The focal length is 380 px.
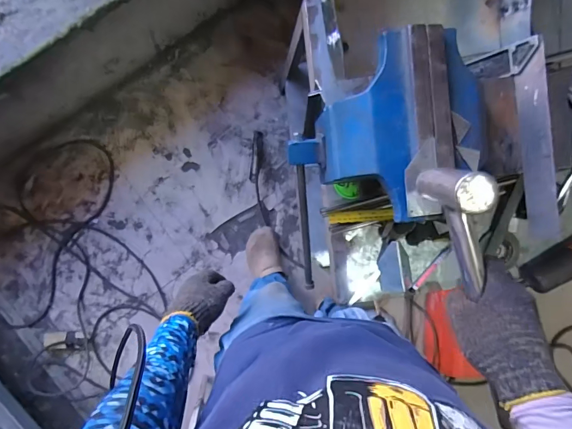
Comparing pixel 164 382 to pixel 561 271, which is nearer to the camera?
pixel 164 382

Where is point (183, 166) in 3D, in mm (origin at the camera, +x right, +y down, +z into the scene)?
(-332, -157, 1243)

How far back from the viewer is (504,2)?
73.1cm

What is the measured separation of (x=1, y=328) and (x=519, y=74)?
1508mm

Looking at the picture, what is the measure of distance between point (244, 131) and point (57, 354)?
93.2cm

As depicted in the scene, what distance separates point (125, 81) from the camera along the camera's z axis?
1169 mm

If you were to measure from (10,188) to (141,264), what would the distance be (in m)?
0.45

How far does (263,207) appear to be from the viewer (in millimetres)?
1284

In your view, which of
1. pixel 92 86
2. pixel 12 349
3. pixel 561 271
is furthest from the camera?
pixel 12 349

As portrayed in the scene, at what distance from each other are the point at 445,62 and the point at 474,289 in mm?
294

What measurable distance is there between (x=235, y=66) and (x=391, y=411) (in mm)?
1162

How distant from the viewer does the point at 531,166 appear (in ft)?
1.92

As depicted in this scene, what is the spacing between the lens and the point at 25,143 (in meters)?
1.11

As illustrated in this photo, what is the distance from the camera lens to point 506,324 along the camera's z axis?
14.31 inches

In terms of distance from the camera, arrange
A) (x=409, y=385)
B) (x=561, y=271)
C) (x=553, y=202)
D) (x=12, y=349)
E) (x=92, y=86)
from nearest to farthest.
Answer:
(x=409, y=385) → (x=553, y=202) → (x=561, y=271) → (x=92, y=86) → (x=12, y=349)

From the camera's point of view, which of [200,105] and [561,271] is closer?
[561,271]

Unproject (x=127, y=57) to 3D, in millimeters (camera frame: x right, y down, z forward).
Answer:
(-444, -441, 1075)

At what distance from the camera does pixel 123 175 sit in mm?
1223

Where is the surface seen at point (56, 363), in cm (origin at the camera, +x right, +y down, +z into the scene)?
(-73.2, 47.5, 122.1)

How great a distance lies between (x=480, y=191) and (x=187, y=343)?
385mm

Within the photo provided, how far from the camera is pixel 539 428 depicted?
0.33 meters

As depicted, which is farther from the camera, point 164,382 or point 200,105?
point 200,105

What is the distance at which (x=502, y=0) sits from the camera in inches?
28.85
